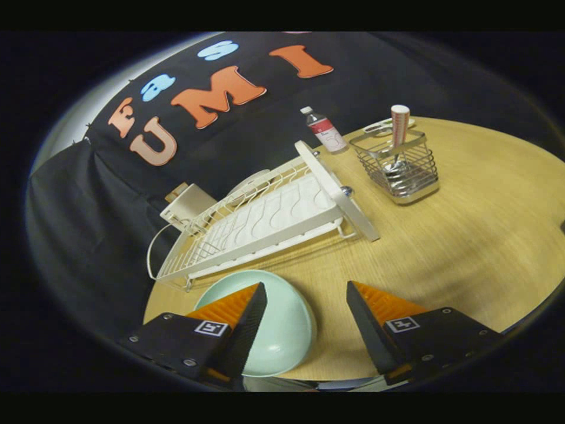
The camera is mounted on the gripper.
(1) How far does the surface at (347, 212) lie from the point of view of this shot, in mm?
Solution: 173 millimeters
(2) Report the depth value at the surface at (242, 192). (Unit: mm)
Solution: 463 millimeters
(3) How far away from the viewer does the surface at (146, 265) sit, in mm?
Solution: 837 millimeters
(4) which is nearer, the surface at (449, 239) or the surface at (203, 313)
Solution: the surface at (203, 313)
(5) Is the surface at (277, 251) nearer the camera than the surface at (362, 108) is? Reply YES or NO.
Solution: YES
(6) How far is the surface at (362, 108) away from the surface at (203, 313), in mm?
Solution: 812 millimeters
